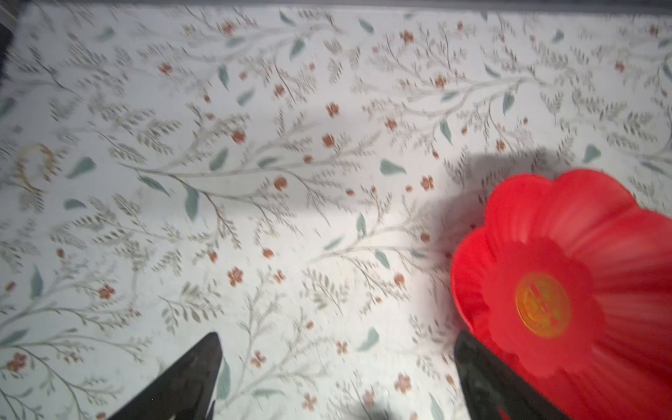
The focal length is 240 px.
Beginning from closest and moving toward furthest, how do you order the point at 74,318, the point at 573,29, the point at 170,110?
the point at 74,318
the point at 170,110
the point at 573,29

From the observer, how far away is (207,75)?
29.3 cm

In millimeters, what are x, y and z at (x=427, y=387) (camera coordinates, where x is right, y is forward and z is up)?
(91, 234, -165)

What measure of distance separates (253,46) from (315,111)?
0.118m

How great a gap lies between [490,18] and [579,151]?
8.21 inches

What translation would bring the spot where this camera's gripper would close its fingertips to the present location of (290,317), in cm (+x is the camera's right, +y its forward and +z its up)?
(-4.6, 14.8, -5.2)

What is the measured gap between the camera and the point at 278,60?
0.993 ft

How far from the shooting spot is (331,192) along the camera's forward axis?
0.888 feet

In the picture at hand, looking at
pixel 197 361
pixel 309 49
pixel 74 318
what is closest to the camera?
pixel 197 361

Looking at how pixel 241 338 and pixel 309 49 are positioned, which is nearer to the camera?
pixel 241 338

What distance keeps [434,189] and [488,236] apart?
0.236 feet

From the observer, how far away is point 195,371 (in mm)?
78

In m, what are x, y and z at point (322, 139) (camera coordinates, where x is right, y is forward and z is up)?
(-0.017, 0.283, 0.079)

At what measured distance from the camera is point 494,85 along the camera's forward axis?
31.0cm

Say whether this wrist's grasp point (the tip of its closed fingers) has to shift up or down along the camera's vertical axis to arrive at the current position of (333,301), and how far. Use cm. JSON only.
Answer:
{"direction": "down", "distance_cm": 3.9}

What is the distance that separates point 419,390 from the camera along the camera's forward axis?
234mm

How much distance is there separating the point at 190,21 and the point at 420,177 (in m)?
0.352

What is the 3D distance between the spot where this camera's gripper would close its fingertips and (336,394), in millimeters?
179

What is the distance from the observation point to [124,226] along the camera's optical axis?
9.92 inches

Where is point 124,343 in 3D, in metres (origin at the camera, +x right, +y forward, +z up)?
(-0.207, 0.230, -0.121)

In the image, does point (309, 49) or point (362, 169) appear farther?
point (309, 49)

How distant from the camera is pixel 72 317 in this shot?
0.232 m

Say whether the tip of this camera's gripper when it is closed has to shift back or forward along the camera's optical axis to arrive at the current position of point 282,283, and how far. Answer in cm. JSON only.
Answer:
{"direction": "forward", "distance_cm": 15.4}

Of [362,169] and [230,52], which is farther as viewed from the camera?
[230,52]

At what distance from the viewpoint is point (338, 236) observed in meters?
0.261

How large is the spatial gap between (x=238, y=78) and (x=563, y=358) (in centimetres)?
46.9

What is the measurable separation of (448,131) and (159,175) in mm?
344
